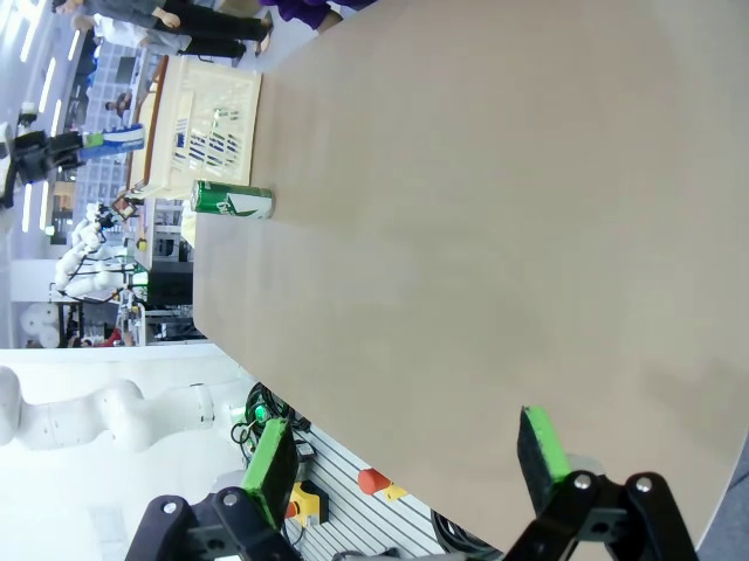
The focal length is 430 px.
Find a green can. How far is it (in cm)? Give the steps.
Pixel: (232, 199)
Opposite edges: (231, 216), (233, 184)
Span in the image = √((233 - 231)² + (216 - 184)²) = 32 px
Actual span ≈ 4.8 cm
Distance = focal length · actual span / span in the image = 430 · 4.8 / 32 = 64.5 cm
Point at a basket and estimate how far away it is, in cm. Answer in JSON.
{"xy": [212, 117], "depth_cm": 67.3}
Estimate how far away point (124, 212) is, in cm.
285.9
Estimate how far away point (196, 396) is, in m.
0.851
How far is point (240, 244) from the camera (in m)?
0.791
